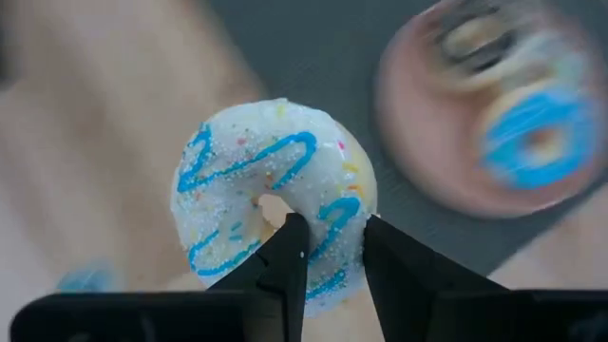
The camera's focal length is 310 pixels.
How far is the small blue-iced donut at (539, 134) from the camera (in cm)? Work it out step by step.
Real size ≈ 8.0 cm
Opposite edges: (539, 85), (539, 186)
Apparent size = 186 - 85 = 101 px
Distance = focal length × real size / apparent size = 310 × 8.0 / 101 = 24.6 cm
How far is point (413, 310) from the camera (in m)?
0.066
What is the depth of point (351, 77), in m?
0.282
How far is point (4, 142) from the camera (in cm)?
26.1
